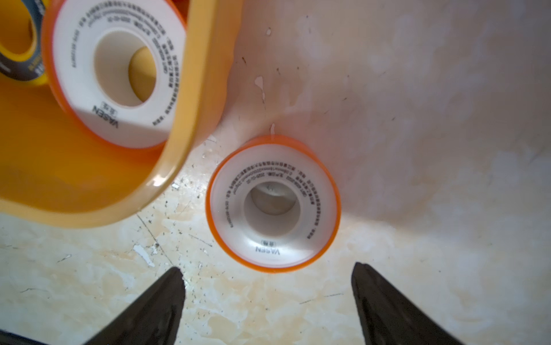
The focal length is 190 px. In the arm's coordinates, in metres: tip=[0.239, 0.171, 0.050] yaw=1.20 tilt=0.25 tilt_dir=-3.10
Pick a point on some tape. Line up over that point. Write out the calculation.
Tape: pixel (274, 199)
Spot straight below the gripper: (273, 257)
Offset right in the image ≈ -0.001 m
Offset up in the image ≈ 0.023 m
Image right, in the arm's axes = (cos(yaw), sin(yaw)) = (cos(1.20), sin(1.20)) = (0.362, 0.932)
Image up, in the arm's axes = (-sin(yaw), cos(yaw)) = (-0.932, 0.362)
Move = offset right × image right + offset up × image up = -0.001 × (0.362, 0.932) + 0.023 × (-0.932, 0.362) = (-0.022, 0.007) m
New position = tip + move = (0.239, 0.171) + (-0.022, 0.007) = (0.217, 0.178) m
Distance to move = √((-0.022)² + 0.007²) = 0.023 m
Already lined up (within 0.02 m)? 0.023 ≥ 0.02, so no
